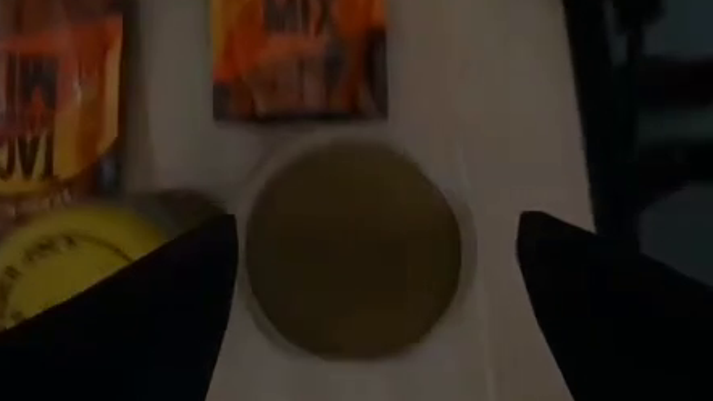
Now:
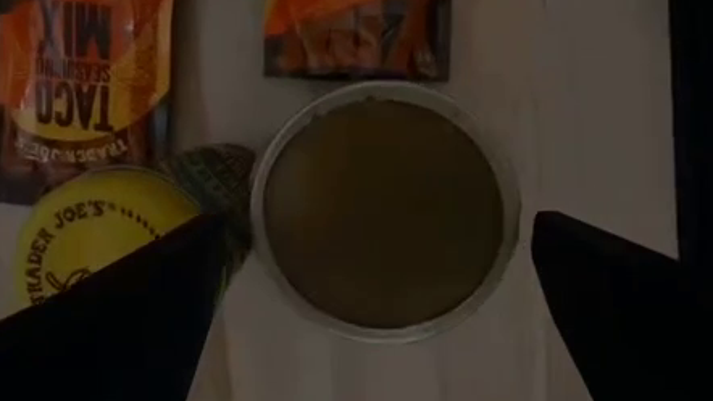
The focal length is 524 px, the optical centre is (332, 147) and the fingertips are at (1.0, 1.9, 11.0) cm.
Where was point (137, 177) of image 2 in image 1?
[109, 209]
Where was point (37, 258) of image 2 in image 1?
[3, 298]
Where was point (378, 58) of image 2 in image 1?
[322, 99]
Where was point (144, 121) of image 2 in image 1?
[92, 169]
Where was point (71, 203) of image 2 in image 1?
[41, 238]
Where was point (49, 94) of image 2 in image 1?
out of view
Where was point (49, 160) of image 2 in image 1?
out of view
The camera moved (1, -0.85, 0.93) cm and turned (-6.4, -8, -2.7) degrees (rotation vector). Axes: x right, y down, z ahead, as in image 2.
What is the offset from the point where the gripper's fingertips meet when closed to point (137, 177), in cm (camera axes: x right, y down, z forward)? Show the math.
In image 1: (109, 209)
Lens distortion: small
Without the rotation = (109, 209) rotated by (6.4, 8, 2.7) degrees = (191, 140)
Parallax in x = 191 - 137 = 54 px
Pixels from centre = 191 - 332 = -141 px
Depth = (focal length · move right - pixels from centre · move ahead) / parallax = (524 · 1 - (-141) · 0.93) / 54 = (524 - (-131.13)) / 54 = 655.13 / 54 = 12.1 cm
Right of the camera = (x - centre x) · depth / focal length = (137 - 332) · 12.1 / 524 = -4.5 cm
Down from the camera = (y - centre y) · depth / focal length = (177 - 147) · 12.1 / 524 = 0.7 cm
Offset = (right, down, depth) - fingertips = (-4.5, 0.7, 12.1) - (1.0, 1.9, 11.0) = (-5.5, -1.2, 1.1) cm
Between the fingers? no
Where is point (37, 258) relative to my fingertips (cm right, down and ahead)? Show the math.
In image 1: (3, 298)
Lens distortion: small
Without the rotation = (3, 298) rotated by (6.4, 8, 2.7) degrees = (99, 215)
Parallax in x = 99 - 37 = 62 px
Pixels from centre = 99 - 332 = -233 px
Depth = (focal length · move right - pixels from centre · move ahead) / parallax = (524 · 1 - (-233) · 0.93) / 62 = (524 - (-216.69)) / 62 = 740.69 / 62 = 11.9 cm
Right of the camera = (x - centre x) · depth / focal length = (37 - 332) · 11.9 / 524 = -6.7 cm
Down from the camera = (y - centre y) · depth / focal length = (258 - 147) · 11.9 / 524 = 2.5 cm
Offset = (right, down, depth) - fingertips = (-6.7, 2.5, 11.9) - (1.0, 1.9, 11.0) = (-7.7, 0.6, 0.9) cm
Between the fingers? no
